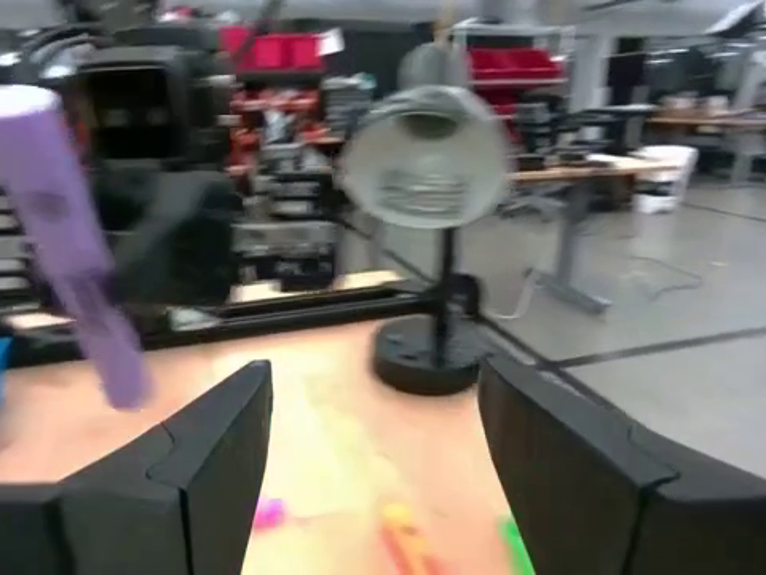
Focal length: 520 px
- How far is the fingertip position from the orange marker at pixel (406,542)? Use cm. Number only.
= 27.8
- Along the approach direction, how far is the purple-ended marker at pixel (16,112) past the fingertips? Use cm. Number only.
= 3.2
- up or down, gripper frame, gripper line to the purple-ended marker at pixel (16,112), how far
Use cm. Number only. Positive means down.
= -5.2
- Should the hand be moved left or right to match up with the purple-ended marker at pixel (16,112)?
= left
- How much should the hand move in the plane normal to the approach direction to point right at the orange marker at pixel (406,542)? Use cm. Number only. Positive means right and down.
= [4.5, 22.0]
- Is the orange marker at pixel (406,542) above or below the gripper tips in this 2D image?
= below
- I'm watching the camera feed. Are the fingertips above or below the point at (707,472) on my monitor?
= above
